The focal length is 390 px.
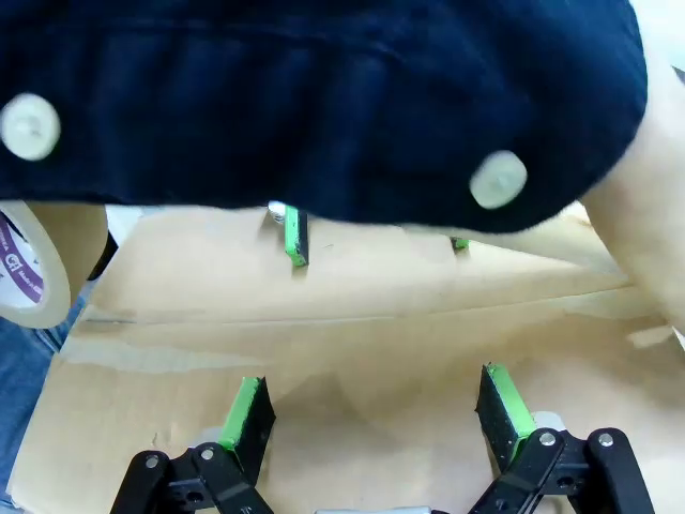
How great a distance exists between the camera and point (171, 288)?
0.222 m

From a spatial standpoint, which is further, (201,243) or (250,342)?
(201,243)

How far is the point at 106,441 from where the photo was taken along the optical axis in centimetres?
14.4

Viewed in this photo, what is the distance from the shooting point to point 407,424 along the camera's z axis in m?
0.140

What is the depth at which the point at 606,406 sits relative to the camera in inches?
4.59

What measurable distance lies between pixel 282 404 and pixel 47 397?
0.468 feet

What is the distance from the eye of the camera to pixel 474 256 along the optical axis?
20.5 centimetres

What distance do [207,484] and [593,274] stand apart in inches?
7.86

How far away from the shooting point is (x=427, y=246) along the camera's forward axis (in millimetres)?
215

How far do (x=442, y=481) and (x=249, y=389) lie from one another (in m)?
0.075

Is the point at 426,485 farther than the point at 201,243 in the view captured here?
No

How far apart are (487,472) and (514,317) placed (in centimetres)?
7.6

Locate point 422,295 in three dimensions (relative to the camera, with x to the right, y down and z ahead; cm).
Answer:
(3.9, 1.6, 19.0)

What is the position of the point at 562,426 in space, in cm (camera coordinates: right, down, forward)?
(6.4, 4.8, 9.4)

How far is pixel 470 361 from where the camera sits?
15.6 cm

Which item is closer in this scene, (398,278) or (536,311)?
(536,311)

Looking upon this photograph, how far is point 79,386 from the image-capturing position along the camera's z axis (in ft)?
0.559
